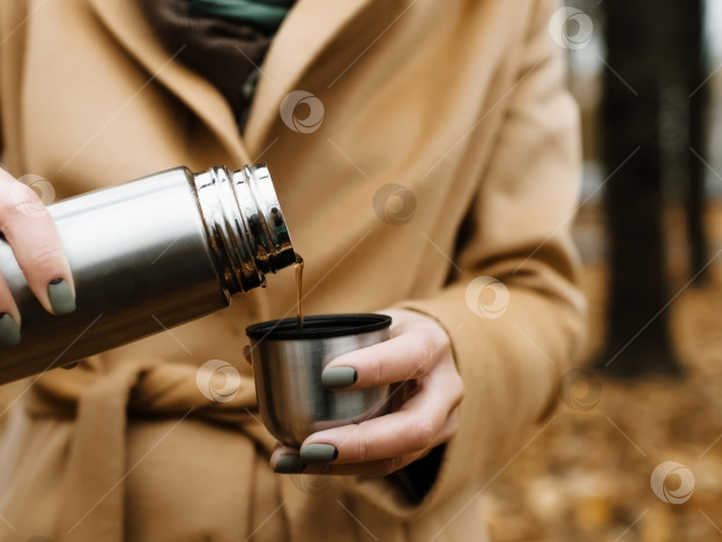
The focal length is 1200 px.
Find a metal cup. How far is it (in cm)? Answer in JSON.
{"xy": [303, 371], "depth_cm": 56.1}
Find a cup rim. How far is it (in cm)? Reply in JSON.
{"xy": [318, 327], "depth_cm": 60.7}
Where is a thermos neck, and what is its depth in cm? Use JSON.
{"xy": [244, 225], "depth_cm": 54.5}
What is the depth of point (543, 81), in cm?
74.8
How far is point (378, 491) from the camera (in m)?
0.67
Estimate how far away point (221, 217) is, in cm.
54.5
